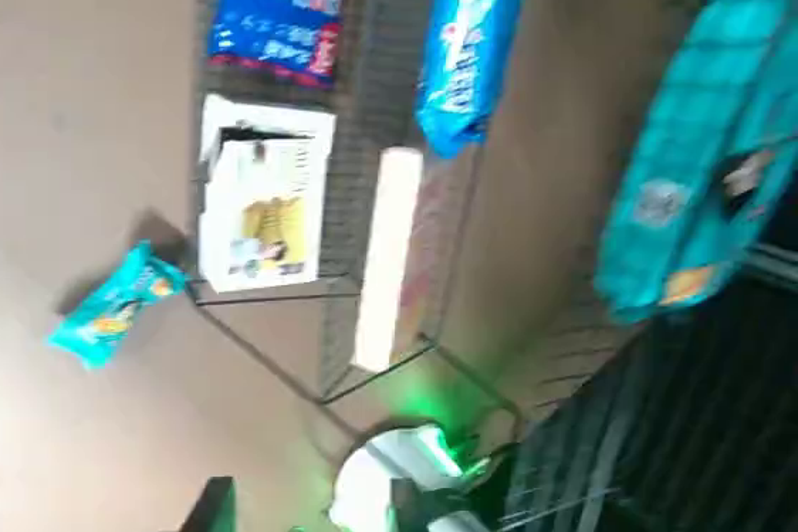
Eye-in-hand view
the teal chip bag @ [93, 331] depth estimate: 18.3 inches.
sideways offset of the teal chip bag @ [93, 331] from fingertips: Left 8.2 inches.
